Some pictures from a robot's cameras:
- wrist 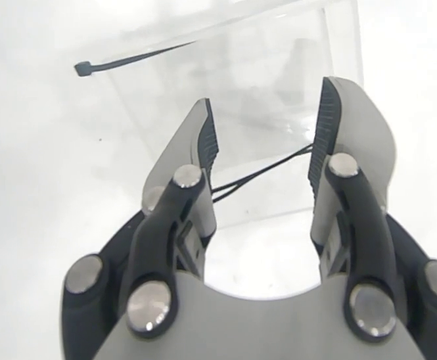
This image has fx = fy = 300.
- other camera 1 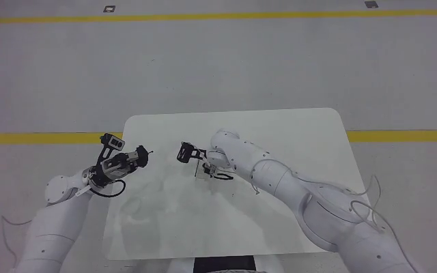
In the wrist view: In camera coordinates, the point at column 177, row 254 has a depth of 8.0 centimeters.
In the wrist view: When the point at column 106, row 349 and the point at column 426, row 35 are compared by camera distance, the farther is the point at column 426, row 35.
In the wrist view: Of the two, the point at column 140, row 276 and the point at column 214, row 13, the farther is the point at column 214, row 13.
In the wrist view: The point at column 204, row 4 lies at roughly 12.2 centimeters from the camera.
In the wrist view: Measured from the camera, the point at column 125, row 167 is 18.8 centimeters away.
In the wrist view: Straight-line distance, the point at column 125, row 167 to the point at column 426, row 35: 18.2 centimeters.
